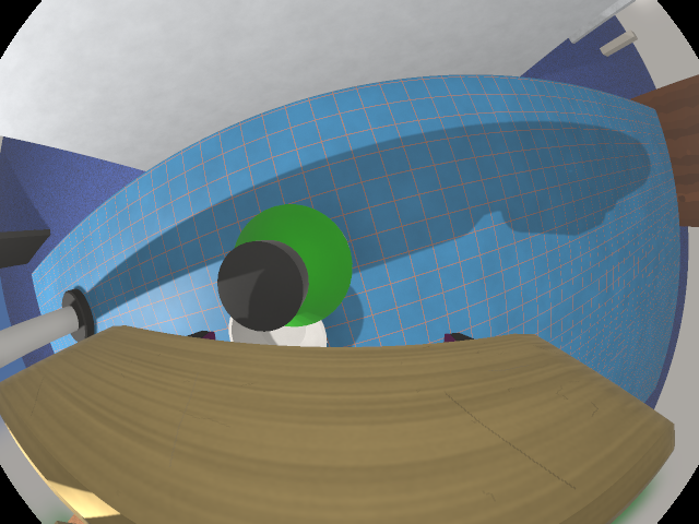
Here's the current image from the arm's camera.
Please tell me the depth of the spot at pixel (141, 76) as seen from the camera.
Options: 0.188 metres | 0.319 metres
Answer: 0.319 metres
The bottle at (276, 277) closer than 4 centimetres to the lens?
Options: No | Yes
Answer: No
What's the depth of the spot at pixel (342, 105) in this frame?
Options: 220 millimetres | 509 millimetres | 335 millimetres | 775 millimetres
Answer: 220 millimetres
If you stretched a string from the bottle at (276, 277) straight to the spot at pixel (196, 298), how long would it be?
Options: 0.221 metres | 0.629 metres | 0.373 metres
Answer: 0.221 metres
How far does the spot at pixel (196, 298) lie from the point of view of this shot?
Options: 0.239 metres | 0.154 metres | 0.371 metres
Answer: 0.239 metres
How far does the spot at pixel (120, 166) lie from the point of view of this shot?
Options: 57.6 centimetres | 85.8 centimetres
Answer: 85.8 centimetres
